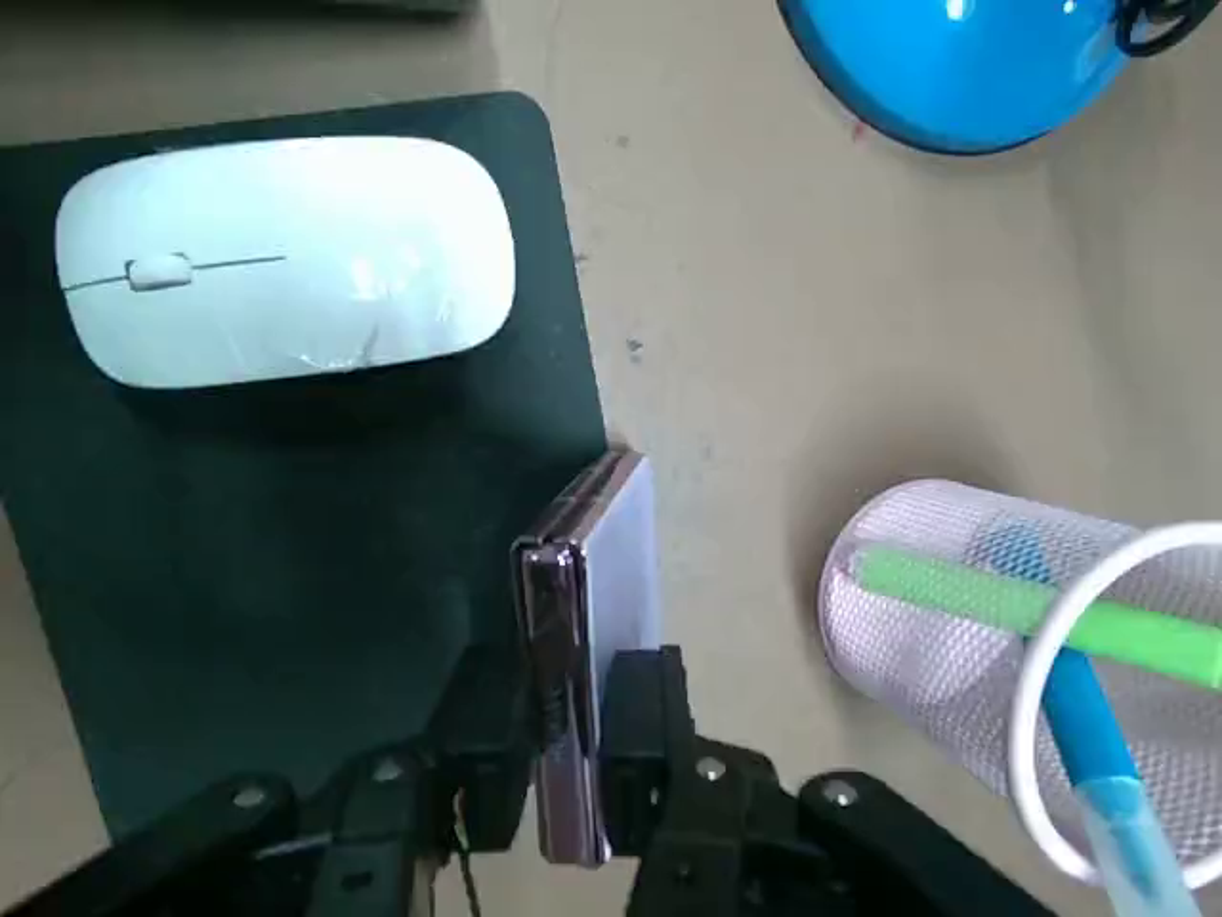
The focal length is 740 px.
- breadth of the white mouse: 0.056 m
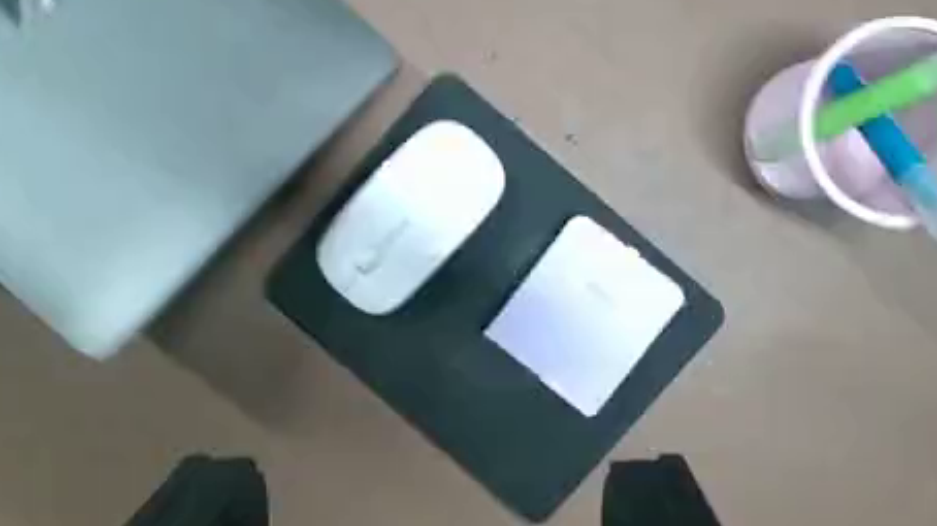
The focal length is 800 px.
- breadth of the phone: 0.072 m
